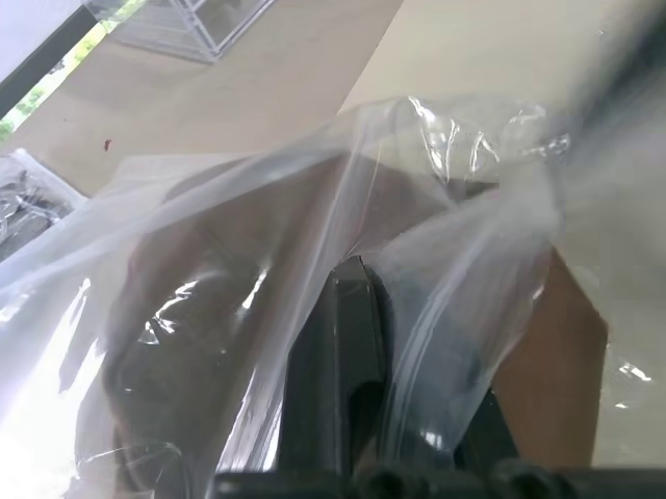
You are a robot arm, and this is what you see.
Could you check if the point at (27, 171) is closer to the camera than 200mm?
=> No.
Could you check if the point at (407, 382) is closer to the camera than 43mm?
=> No.
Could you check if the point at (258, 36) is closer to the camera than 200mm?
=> No.
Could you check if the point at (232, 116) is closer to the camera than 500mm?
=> Yes.
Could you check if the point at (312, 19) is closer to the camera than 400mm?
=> Yes.
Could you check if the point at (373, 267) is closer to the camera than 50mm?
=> No.
